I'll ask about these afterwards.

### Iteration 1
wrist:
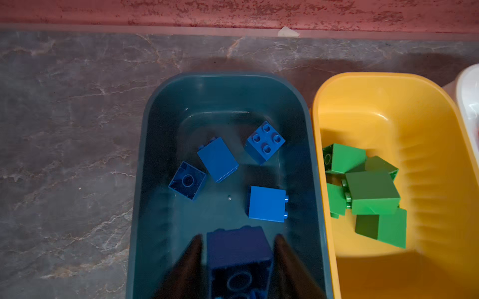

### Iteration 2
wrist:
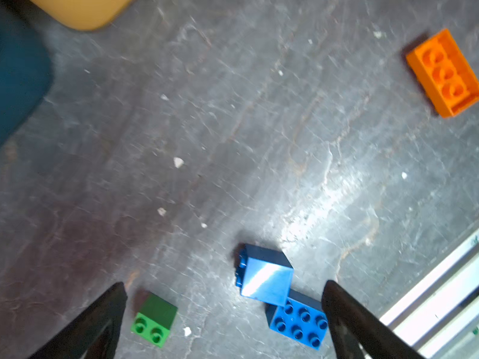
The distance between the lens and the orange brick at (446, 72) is 19 cm.
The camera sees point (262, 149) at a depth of 20 cm.
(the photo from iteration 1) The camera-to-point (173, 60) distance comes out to 25 cm.
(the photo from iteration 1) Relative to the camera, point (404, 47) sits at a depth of 28 cm.
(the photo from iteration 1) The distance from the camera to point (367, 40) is 28 cm.
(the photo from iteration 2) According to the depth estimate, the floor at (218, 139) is 19 cm from the camera.
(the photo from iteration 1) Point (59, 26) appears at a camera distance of 26 cm.
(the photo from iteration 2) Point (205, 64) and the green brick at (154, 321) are 22 cm apart.
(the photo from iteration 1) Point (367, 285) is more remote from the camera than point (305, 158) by 3 cm.
